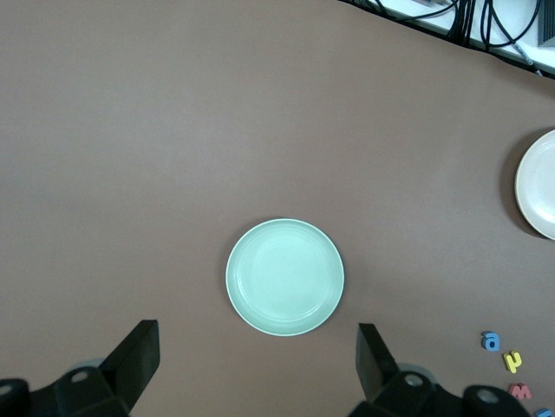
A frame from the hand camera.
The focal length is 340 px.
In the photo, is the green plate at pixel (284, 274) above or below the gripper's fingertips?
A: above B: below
A
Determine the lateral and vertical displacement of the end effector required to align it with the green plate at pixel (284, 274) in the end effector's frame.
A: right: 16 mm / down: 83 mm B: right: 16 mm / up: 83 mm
A
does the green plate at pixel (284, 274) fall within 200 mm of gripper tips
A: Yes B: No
B
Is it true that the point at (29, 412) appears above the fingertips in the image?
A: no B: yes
A
